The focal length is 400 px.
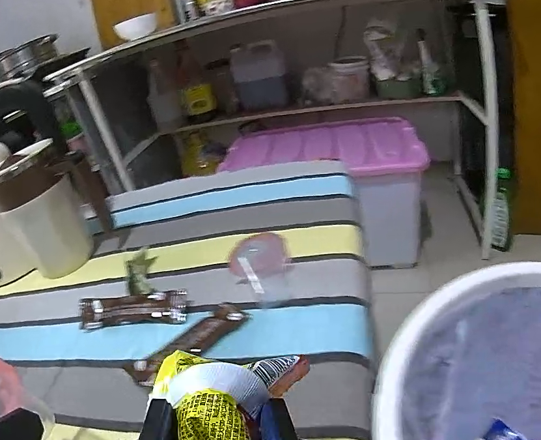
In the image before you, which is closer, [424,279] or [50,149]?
[50,149]

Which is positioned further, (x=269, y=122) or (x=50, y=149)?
(x=269, y=122)

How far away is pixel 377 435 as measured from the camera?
0.172 metres

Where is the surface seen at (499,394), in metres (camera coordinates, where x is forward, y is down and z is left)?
(0.267, 0.127, -0.194)

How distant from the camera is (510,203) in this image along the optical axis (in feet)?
3.166

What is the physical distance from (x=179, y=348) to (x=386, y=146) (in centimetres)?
86.4

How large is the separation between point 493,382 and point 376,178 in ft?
2.229

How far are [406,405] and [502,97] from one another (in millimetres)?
1079

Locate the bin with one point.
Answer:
(412, 331)

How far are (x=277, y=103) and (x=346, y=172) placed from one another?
832 millimetres

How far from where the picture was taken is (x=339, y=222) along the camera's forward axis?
359 millimetres

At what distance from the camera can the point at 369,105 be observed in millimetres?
1139

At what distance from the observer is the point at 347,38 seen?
1.221 metres

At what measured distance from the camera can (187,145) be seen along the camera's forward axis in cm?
140.5

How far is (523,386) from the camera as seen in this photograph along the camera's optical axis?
0.262 metres

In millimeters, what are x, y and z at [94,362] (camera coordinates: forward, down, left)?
(262, 102, 130)

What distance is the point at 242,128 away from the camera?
1339 mm

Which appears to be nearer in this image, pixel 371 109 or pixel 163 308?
pixel 163 308

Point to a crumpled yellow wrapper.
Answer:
[210,429]
